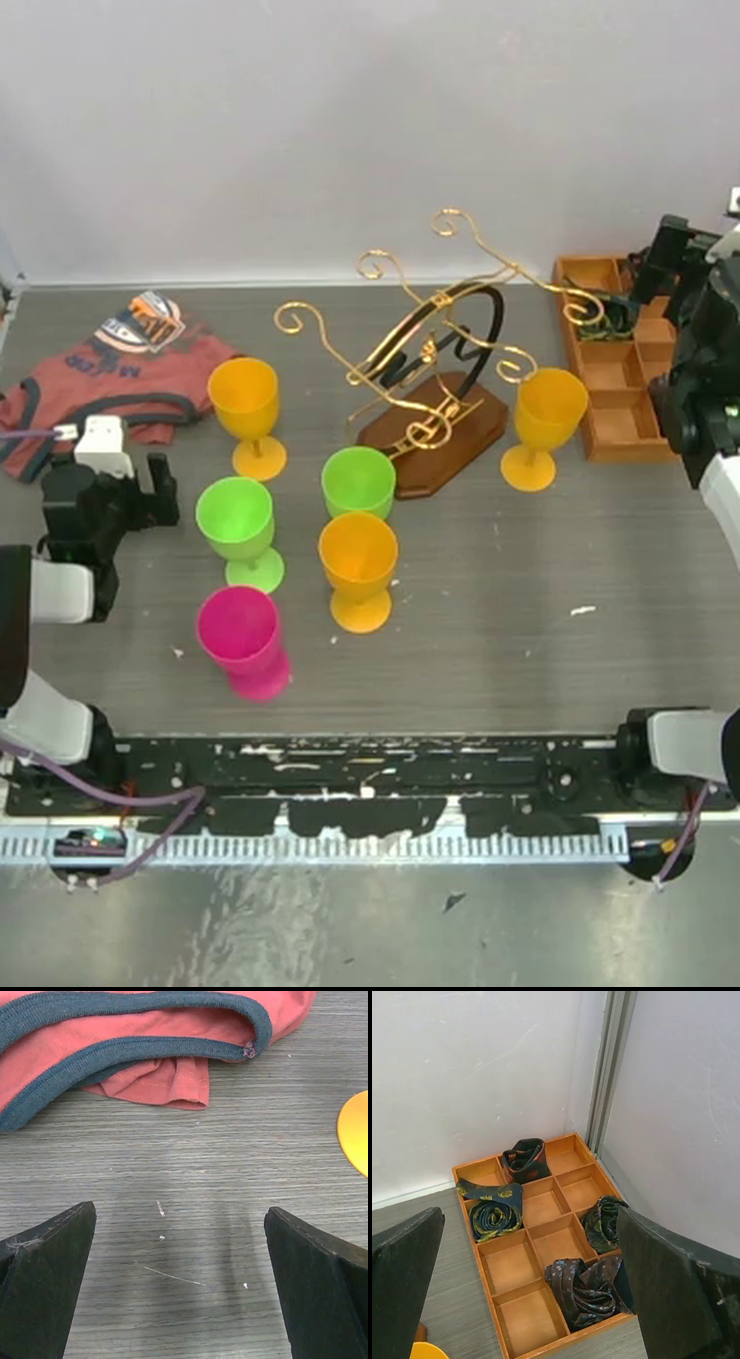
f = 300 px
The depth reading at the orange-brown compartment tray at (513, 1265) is 49 cm.
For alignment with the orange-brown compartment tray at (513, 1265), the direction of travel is left.
